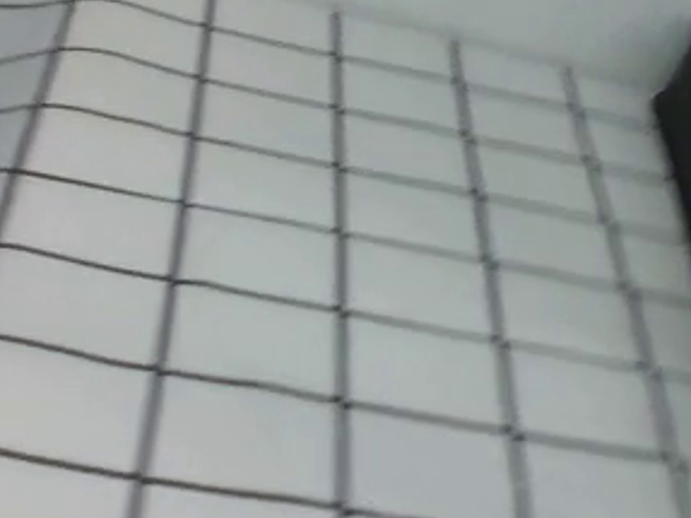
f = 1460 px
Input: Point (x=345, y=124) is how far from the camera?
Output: 55.1cm.
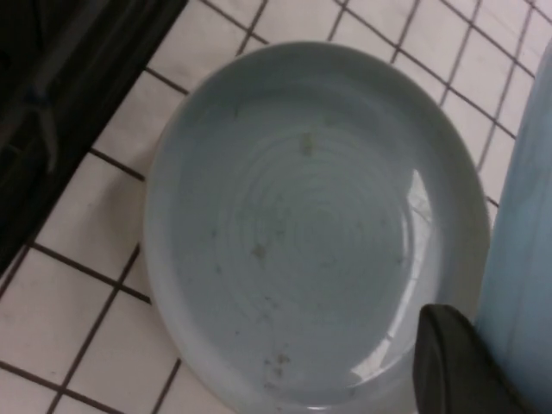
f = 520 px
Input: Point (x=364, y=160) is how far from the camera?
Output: 31.8cm.
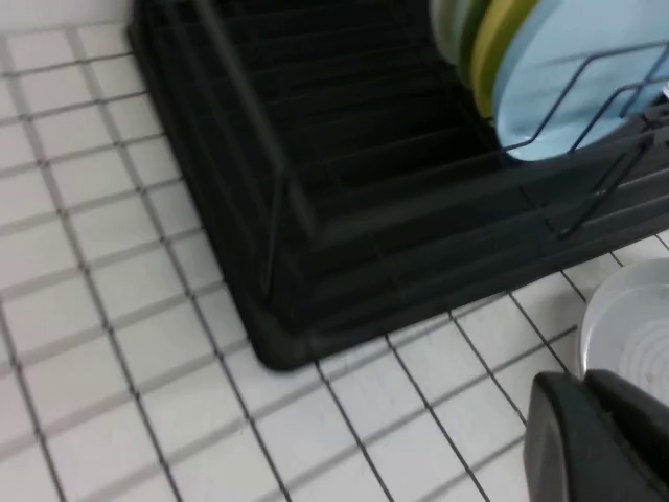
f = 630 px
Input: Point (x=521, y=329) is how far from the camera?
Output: 44.3cm.
